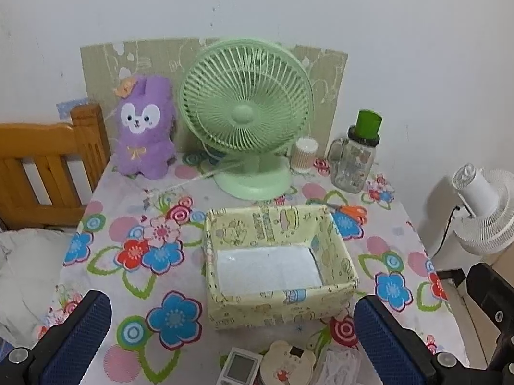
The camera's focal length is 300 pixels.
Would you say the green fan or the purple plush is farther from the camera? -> purple plush
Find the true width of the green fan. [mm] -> 209
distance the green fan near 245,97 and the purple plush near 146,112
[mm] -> 259
